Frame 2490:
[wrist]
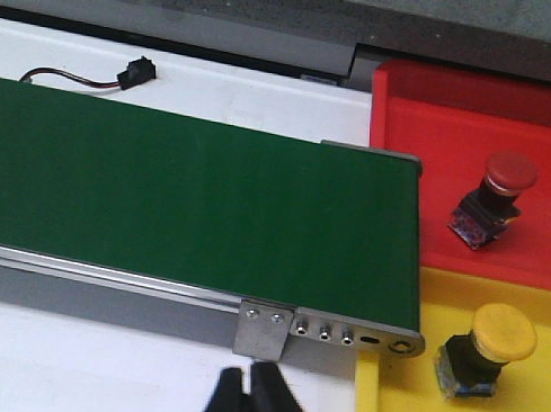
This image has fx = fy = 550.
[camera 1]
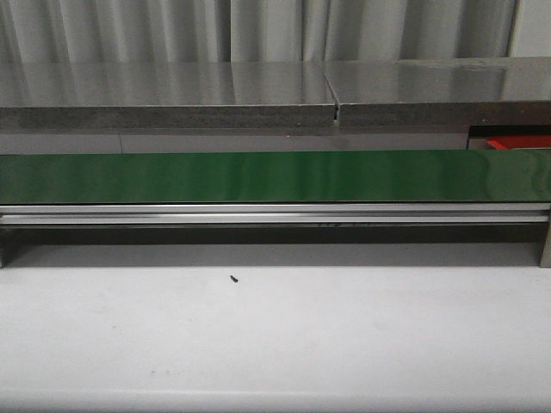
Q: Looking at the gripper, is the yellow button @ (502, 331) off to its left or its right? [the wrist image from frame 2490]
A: right
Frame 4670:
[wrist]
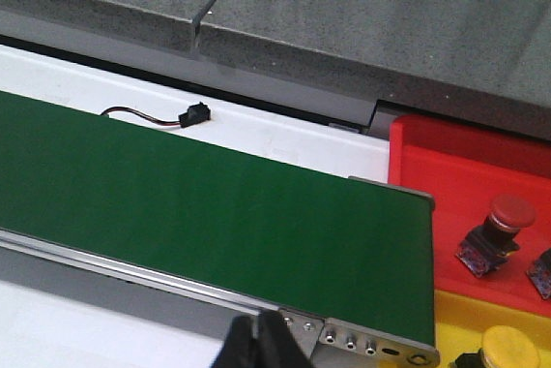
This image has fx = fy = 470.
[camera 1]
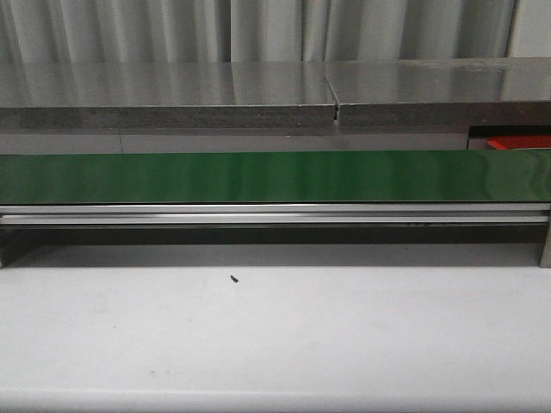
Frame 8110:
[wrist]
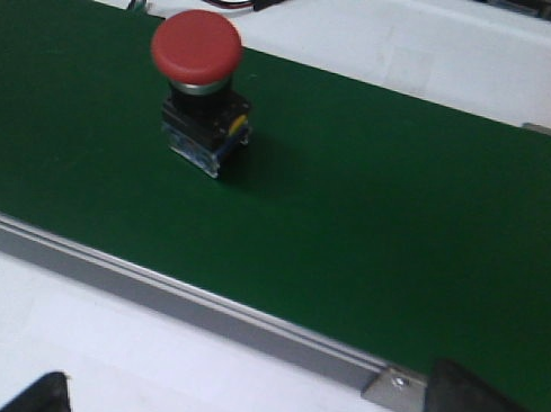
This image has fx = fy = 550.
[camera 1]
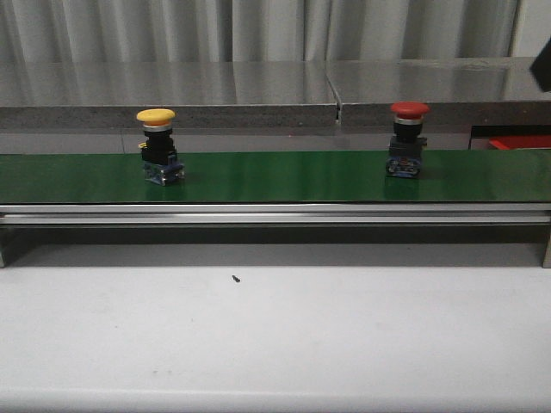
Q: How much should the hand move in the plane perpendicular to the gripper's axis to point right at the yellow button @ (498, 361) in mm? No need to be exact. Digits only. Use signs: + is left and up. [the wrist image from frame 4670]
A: [-157, -127]
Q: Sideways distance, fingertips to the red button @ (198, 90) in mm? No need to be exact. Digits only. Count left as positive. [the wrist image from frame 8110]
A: +23
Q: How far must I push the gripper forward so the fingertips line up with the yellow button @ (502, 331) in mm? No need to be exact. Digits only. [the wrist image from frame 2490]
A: 198
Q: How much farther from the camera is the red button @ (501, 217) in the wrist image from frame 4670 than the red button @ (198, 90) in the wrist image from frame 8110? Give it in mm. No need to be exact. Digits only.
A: 180
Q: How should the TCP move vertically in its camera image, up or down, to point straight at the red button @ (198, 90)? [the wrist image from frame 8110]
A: up
